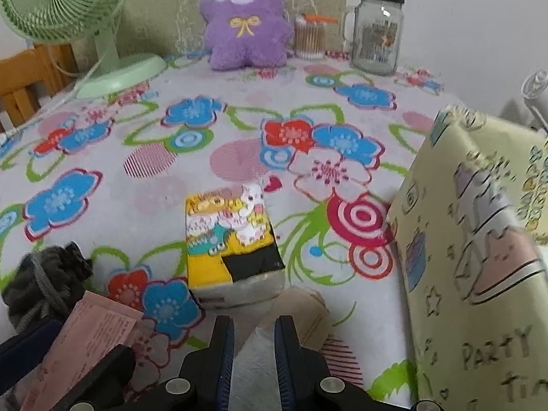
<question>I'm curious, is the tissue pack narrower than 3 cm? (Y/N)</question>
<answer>N</answer>
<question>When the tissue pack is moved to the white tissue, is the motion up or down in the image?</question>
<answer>down</answer>
